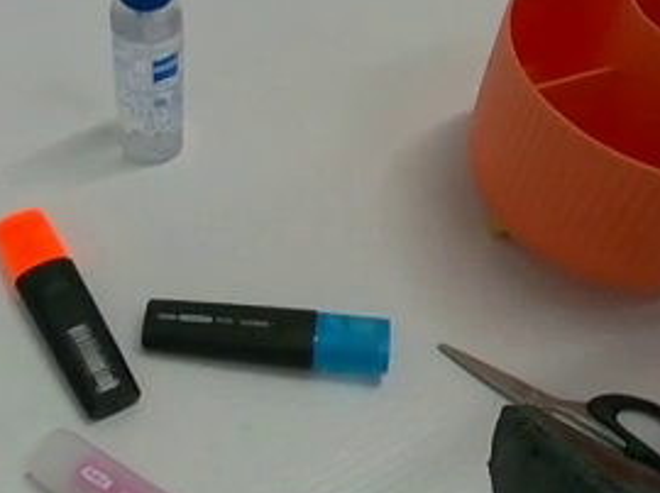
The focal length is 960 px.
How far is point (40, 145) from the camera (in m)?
0.473
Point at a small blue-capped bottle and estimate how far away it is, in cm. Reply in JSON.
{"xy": [147, 18], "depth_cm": 40.0}
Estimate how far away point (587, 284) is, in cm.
44.2
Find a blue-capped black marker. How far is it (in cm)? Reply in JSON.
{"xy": [262, 335], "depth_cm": 40.0}
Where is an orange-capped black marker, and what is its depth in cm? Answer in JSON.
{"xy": [40, 267], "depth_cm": 41.1}
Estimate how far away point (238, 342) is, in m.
0.400
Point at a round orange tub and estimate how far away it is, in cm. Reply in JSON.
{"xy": [619, 159], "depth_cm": 35.8}
